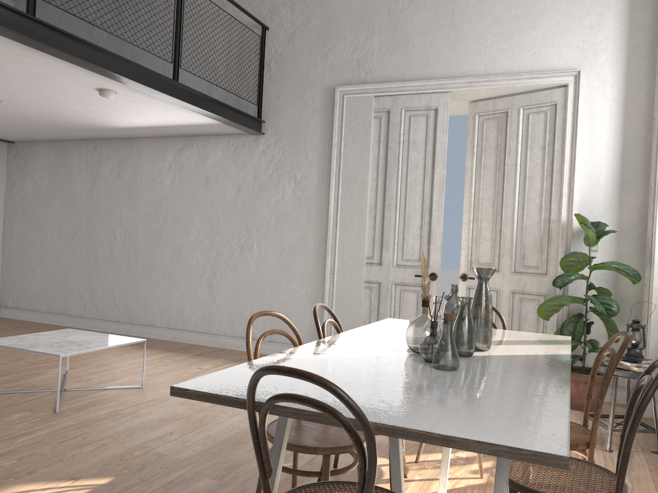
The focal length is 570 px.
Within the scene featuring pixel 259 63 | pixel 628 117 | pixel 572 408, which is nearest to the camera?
pixel 572 408

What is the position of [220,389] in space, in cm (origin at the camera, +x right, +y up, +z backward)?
(-32, -41, -168)

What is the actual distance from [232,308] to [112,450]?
3339 mm

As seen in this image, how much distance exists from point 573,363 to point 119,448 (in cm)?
346

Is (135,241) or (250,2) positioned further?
(135,241)

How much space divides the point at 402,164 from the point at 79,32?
4838 mm

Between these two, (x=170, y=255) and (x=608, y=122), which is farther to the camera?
(x=170, y=255)

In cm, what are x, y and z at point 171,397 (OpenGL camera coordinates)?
(-121, -113, -441)

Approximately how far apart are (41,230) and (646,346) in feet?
23.9

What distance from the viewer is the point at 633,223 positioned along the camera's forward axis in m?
4.95

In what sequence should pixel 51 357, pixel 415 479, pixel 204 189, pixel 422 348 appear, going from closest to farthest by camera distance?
pixel 422 348
pixel 415 479
pixel 51 357
pixel 204 189

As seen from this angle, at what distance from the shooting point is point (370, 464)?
137 cm

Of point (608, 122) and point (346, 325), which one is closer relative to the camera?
point (608, 122)

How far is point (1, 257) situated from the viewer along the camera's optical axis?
8.04 metres

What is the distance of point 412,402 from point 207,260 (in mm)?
5300

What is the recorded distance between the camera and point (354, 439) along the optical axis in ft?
4.53

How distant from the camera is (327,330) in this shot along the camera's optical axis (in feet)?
19.9

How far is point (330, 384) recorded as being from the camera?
1.35 meters

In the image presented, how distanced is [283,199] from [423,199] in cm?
156

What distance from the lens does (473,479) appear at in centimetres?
309

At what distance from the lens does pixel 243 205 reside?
650cm

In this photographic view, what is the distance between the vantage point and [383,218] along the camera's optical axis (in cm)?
588

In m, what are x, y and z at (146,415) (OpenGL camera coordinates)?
(-1.26, -1.13, -3.92)
